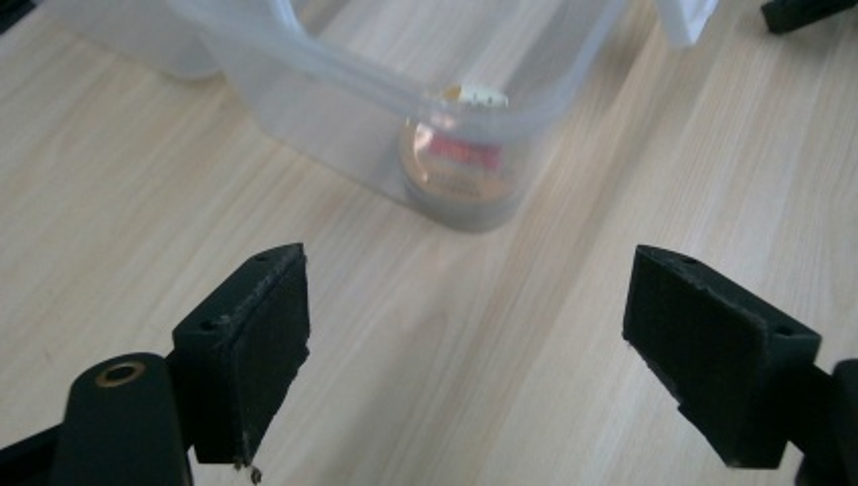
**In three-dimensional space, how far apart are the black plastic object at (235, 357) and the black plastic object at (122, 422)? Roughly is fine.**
approximately 0.02 m

